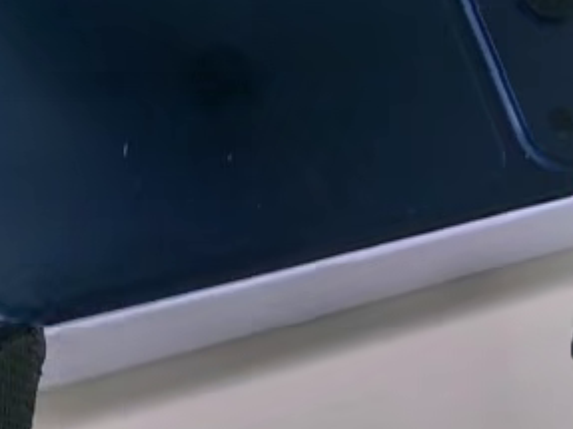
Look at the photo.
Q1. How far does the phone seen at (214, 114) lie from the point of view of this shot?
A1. Close to 16.6 centimeters.

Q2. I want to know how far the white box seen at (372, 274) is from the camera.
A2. Depth: 16.8 centimeters.

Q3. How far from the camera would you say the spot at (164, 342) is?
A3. That's 15.7 centimeters.

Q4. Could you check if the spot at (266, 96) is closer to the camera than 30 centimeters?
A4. yes

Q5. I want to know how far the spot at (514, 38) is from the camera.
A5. Approximately 19.1 centimeters.

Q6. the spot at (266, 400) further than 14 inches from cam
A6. no

